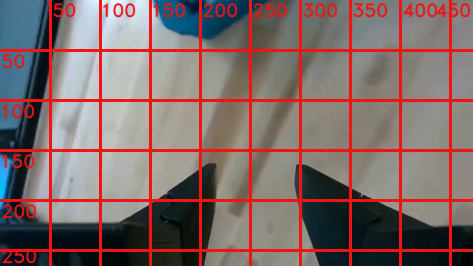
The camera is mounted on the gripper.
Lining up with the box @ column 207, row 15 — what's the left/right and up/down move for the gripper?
left: 4.1 cm, then up: 8.7 cm

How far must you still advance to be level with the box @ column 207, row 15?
16.7 cm

